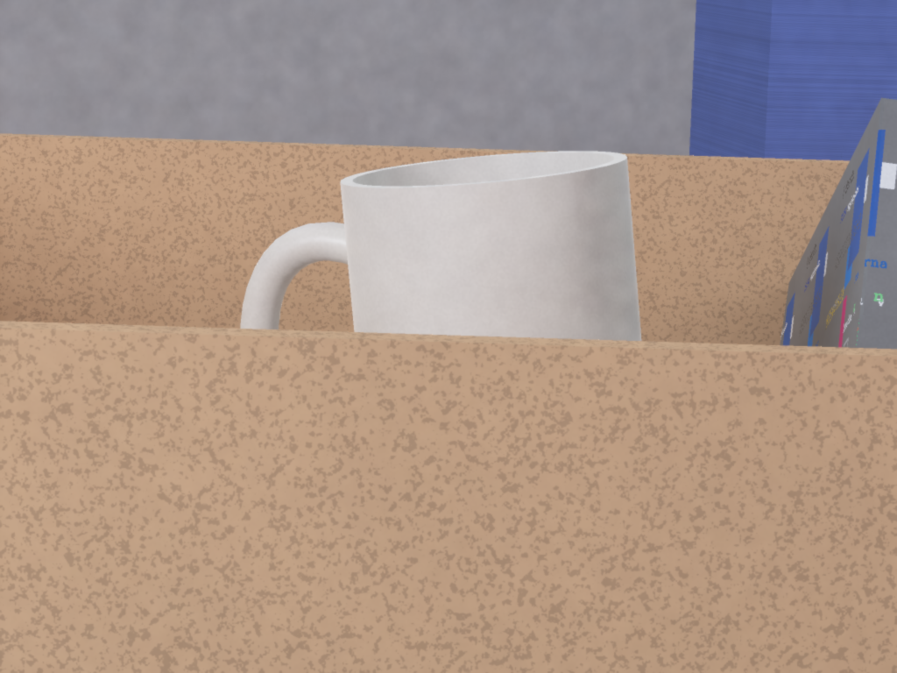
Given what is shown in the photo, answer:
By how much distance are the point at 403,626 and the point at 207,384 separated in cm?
5.6

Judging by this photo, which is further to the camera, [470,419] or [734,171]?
[734,171]

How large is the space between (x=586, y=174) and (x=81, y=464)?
0.199 m

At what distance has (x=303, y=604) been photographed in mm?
505

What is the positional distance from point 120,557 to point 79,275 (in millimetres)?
396

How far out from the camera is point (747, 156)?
6.751 feet

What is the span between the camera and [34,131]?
3.858 metres

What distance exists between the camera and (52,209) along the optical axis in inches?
34.92

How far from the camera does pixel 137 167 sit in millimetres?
885

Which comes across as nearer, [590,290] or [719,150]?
[590,290]

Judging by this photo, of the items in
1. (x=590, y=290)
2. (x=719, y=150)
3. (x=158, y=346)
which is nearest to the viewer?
(x=158, y=346)

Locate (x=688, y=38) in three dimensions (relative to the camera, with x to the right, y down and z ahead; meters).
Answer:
(0.362, -0.451, 4.244)

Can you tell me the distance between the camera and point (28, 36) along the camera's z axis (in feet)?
12.580

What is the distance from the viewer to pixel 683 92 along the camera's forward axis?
13.960 feet

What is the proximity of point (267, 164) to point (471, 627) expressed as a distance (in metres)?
0.399

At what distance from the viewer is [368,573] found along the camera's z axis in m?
0.504

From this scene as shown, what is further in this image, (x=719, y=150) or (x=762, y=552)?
(x=719, y=150)

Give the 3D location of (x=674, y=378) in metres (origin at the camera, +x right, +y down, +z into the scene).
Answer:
(0.040, 0.007, 0.499)

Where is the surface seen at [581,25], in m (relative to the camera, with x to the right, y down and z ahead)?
(0.197, -0.461, 4.169)

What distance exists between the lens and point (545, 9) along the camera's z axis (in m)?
4.141

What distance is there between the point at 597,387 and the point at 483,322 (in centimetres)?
16.2

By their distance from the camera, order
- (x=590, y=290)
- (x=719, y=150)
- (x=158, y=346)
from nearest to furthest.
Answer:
(x=158, y=346) → (x=590, y=290) → (x=719, y=150)

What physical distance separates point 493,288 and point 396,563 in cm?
16.4
